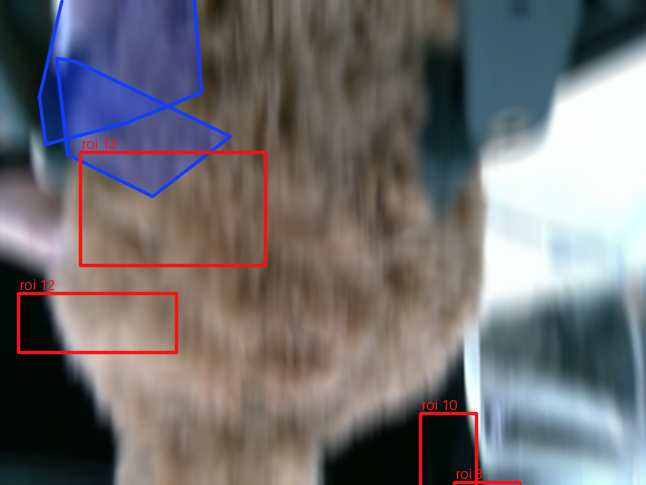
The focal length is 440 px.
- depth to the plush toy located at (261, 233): 2.8 inches
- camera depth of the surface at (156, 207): 2.8 inches
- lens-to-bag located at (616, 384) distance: 14.6 inches
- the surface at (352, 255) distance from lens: 2.9 inches
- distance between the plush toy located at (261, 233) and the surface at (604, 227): 15.8 inches
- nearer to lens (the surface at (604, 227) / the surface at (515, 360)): the surface at (515, 360)
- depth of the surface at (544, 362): 13.6 inches
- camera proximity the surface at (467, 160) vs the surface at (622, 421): the surface at (467, 160)
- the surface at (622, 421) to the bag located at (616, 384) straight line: 1.2 inches
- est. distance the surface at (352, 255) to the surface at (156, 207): 1.3 inches
